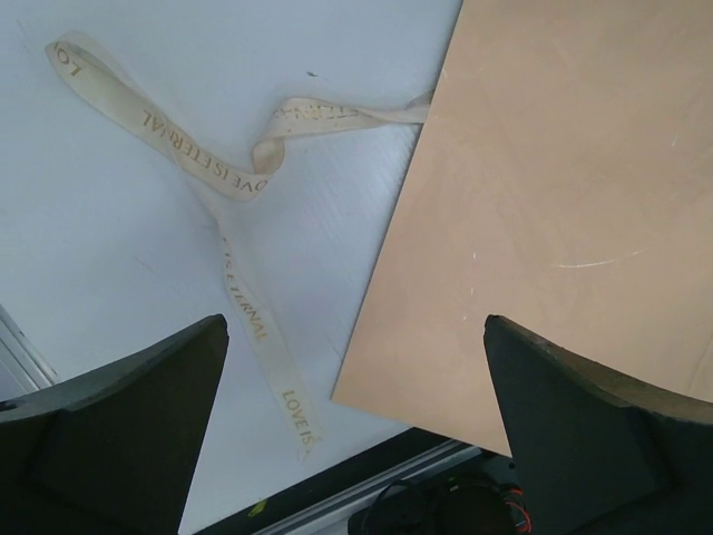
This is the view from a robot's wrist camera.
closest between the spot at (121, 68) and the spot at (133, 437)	the spot at (133, 437)
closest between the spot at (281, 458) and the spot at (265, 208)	the spot at (265, 208)
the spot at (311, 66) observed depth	28.8 cm
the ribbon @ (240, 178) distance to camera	29.3 cm
